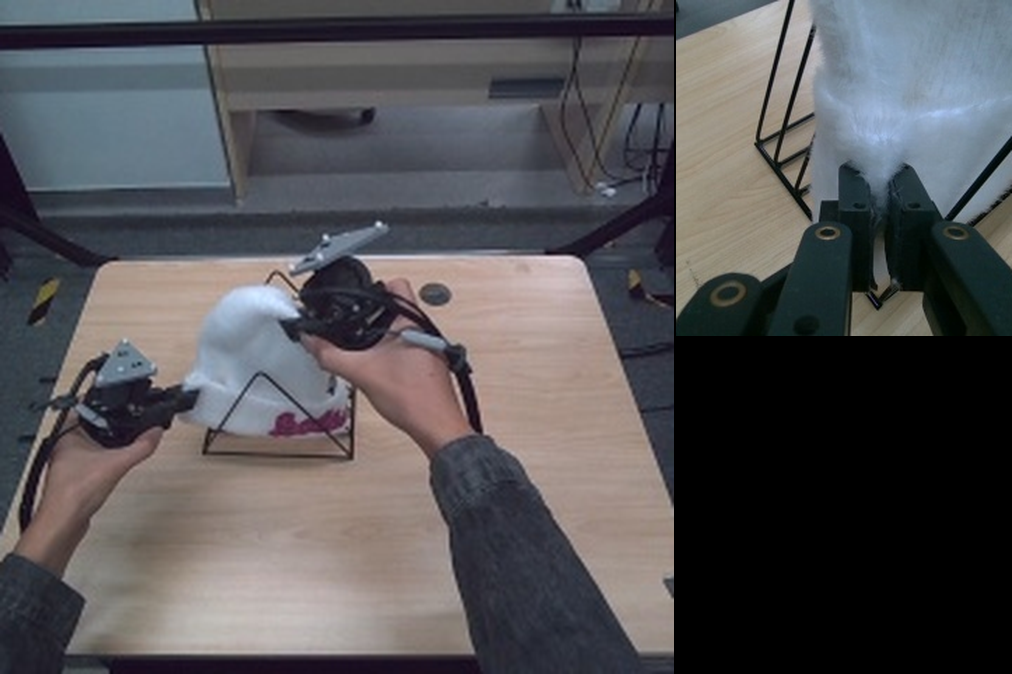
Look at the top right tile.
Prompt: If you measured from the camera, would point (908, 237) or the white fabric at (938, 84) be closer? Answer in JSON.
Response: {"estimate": "point (908, 237)"}

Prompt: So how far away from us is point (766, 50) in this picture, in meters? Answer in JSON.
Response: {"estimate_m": 0.34}

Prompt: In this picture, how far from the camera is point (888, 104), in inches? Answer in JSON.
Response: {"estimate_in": 4}

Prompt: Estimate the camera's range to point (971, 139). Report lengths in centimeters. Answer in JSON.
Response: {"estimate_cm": 11}

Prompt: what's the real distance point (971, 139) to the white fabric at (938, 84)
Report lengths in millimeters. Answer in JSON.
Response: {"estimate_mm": 26}

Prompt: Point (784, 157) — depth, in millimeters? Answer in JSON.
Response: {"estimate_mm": 249}

